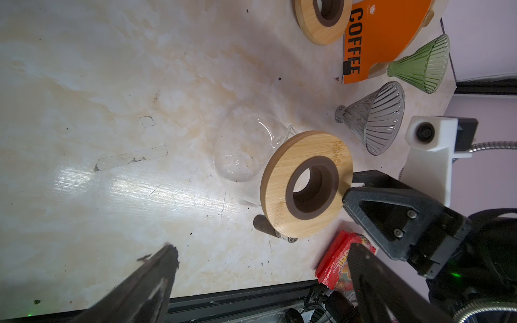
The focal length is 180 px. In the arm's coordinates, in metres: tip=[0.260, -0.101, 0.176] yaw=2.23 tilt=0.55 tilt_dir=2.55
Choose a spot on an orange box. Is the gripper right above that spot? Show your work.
Orange box: at (392, 34)
Spot straight below the gripper: (193, 160)
Offset right in the image: about 0.264 m
Offset up in the image: about 0.150 m
Image right, in the arm's axes = (cos(yaw), sin(yaw)) = (cos(2.23), sin(2.23)) = (-0.612, 0.790)
Image up, in the arm's axes = (-sin(yaw), cos(yaw)) = (-0.790, -0.612)
Move = offset right * image right + offset up * image up = 0.264 * (-0.612, 0.790) + 0.150 * (-0.790, -0.612) = (-0.280, 0.117) m
New position = tip + move = (0.260, -0.101) + (-0.280, 0.117) = (-0.020, 0.016) m
Length of the move = sqrt((-0.280)^2 + 0.117^2) = 0.303 m
Lined up (within 0.02 m)? 0.303 >= 0.02, so no
